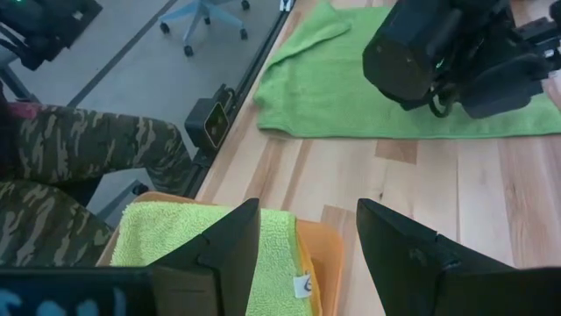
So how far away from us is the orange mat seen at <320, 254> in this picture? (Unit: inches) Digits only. 9.3
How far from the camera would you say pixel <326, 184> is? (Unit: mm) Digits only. 317
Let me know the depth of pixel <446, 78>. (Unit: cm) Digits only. 28.3
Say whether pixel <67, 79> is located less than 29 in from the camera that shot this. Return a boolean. False
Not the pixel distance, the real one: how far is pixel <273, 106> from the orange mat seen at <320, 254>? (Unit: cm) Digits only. 22.1
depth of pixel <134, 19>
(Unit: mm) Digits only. 2174
